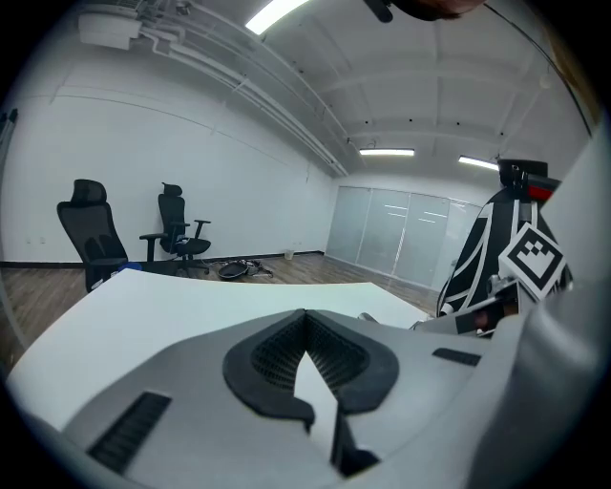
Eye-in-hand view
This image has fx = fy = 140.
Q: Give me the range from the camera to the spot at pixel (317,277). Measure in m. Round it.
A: Approximately 2.6 meters
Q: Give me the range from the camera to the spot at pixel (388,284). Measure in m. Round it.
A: Approximately 2.9 meters
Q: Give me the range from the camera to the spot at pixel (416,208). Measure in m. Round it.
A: Approximately 3.1 meters
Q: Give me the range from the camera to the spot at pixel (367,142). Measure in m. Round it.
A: Approximately 3.3 meters
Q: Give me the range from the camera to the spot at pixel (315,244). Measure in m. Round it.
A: Approximately 4.4 meters
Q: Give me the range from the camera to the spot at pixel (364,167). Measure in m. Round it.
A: Approximately 3.8 meters
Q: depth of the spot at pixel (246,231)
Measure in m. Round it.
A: Approximately 2.5 meters
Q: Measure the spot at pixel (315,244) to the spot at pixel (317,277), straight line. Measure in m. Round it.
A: Approximately 1.9 meters
